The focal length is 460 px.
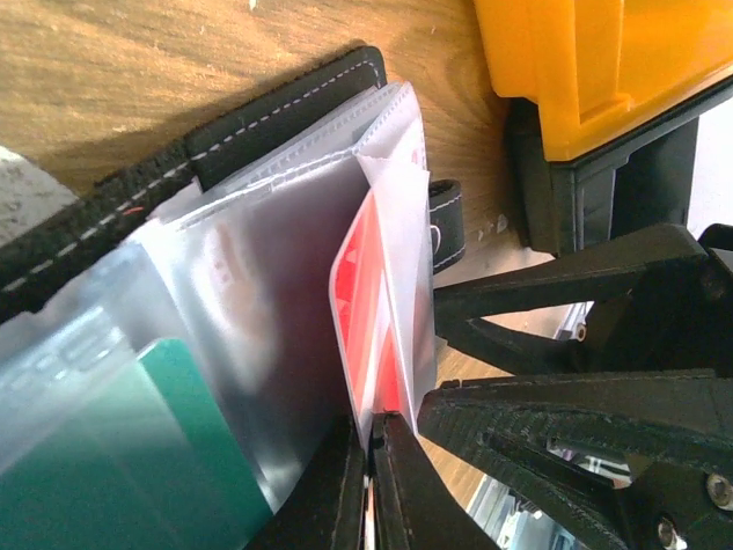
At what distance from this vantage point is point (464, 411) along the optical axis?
0.104 meters

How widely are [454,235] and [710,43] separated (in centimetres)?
11.4

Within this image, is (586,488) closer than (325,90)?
No

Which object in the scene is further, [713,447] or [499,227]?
[499,227]

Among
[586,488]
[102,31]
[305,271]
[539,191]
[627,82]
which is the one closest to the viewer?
[102,31]

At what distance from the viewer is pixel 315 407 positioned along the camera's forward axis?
9.0 cm

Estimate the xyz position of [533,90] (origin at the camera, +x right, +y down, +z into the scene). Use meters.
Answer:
(0.058, -0.064, 0.156)

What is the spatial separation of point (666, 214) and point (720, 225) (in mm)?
130

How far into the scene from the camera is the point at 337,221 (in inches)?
3.24

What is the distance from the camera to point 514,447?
0.383ft

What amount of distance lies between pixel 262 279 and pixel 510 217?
0.587 feet

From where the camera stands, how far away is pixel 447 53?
13.8 cm

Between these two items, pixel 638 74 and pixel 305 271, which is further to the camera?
pixel 638 74

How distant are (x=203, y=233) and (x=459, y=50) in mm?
118

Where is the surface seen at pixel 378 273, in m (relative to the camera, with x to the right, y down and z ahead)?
(0.002, 0.000, 0.083)

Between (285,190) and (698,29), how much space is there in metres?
0.166

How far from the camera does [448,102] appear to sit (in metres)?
0.144

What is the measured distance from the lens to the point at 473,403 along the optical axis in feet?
0.338

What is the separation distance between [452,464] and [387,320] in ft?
0.431

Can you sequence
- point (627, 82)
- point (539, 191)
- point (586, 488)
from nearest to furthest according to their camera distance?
point (586, 488) < point (627, 82) < point (539, 191)

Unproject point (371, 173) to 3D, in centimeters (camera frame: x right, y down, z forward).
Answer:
(0.1, -1.8, 7.9)

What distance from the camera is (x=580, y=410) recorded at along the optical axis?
0.312ft

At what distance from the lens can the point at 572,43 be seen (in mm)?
126
